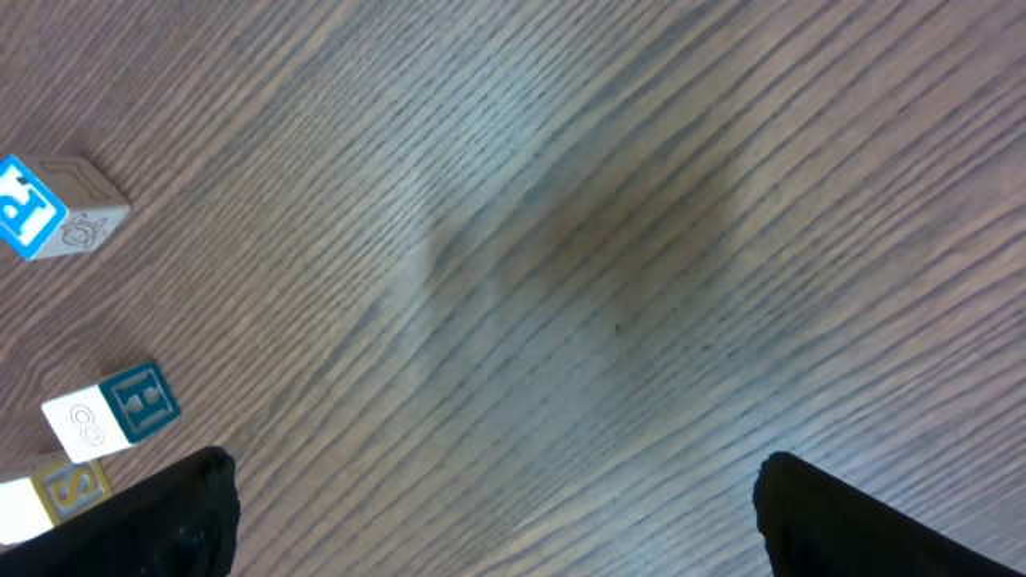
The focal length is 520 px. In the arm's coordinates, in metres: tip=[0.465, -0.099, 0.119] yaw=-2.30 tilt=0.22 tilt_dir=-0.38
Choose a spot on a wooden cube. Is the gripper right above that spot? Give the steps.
Wooden cube: at (52, 488)
Spot straight below the gripper: (533, 305)
Gap right in the picture ≈ -0.222 m
Gap up in the picture ≈ -0.088 m
Picture right, in the arm's axes = (cos(yaw), sin(yaw)) = (cos(-2.30), sin(-2.30)) = (-0.666, -0.746)
Picture up, in the arm's axes = (-sin(yaw), cos(yaw)) = (0.746, -0.666)
Move = gap right × picture right + gap up × picture up = -0.222 × (-0.666, -0.746) + (-0.088) × (0.746, -0.666) = (0.082, 0.224) m
Goal = tip + move = (0.465, -0.099) + (0.082, 0.224) = (0.547, 0.125) m
Length of the move = √(0.082² + 0.224²) = 0.239 m
Lined up (within 0.02 m)? 0.239 ≥ 0.02, so no
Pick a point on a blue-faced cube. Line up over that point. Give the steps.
Blue-faced cube: at (61, 202)
Spot straight below the gripper: (533, 305)
Gap right in the picture ≈ -0.187 m
Gap up in the picture ≈ 0.042 m
Picture right, in the arm's axes = (cos(yaw), sin(yaw)) = (cos(-2.30), sin(-2.30)) = (-0.666, -0.746)
Picture up, in the arm's axes = (-sin(yaw), cos(yaw)) = (0.746, -0.666)
Move = gap right × picture right + gap up × picture up = -0.187 × (-0.666, -0.746) + 0.042 × (0.746, -0.666) = (0.156, 0.112) m
Goal = tip + move = (0.465, -0.099) + (0.156, 0.112) = (0.621, 0.013) m
Length of the move = √(0.156² + 0.112²) = 0.192 m
Lined up before the move (within 0.02 m)? 0.192 ≥ 0.02, so no
